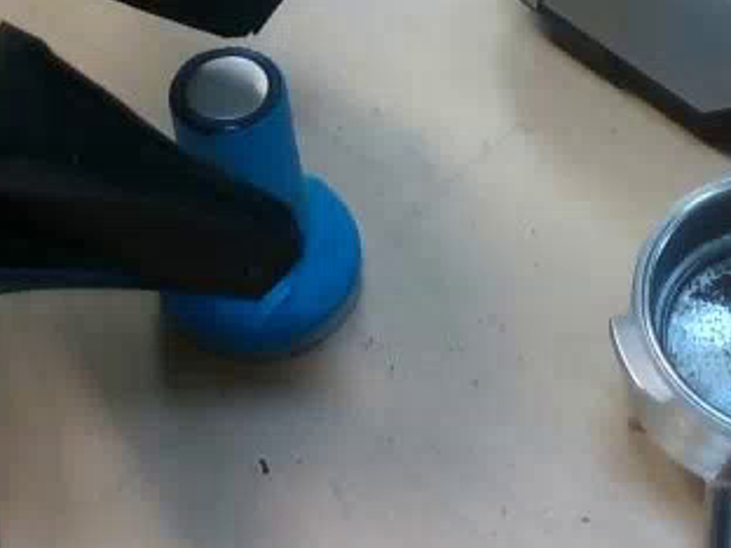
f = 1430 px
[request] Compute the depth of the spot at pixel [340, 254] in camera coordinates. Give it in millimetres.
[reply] 344 mm
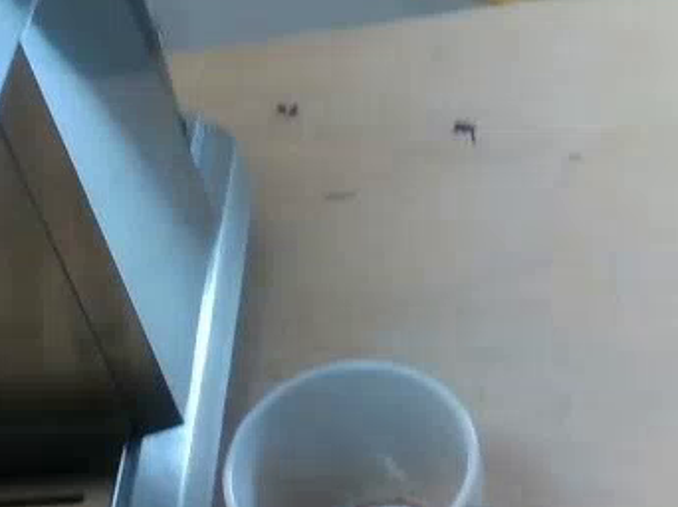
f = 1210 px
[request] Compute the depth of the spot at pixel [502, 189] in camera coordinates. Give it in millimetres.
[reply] 584 mm
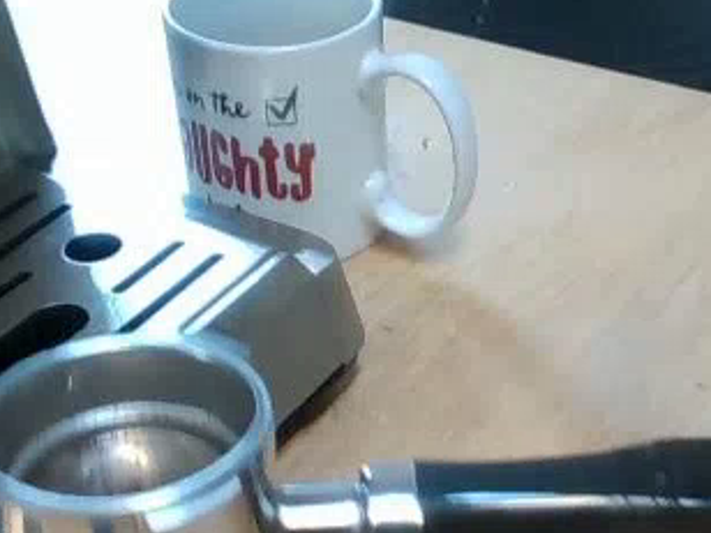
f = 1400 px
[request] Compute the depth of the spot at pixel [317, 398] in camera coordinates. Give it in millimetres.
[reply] 488 mm
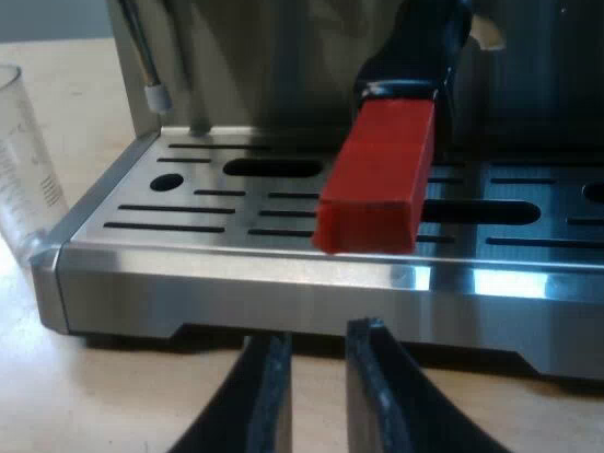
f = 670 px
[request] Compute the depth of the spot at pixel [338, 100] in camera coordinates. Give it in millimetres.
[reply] 377 mm
